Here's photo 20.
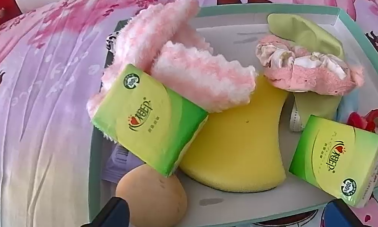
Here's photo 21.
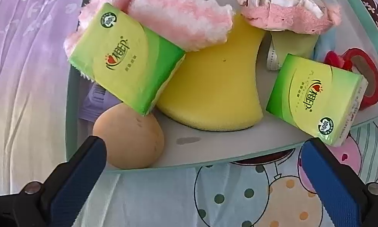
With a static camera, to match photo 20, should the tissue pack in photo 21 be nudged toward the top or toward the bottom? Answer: Toward the bottom.
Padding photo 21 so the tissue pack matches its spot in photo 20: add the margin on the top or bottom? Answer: Top.
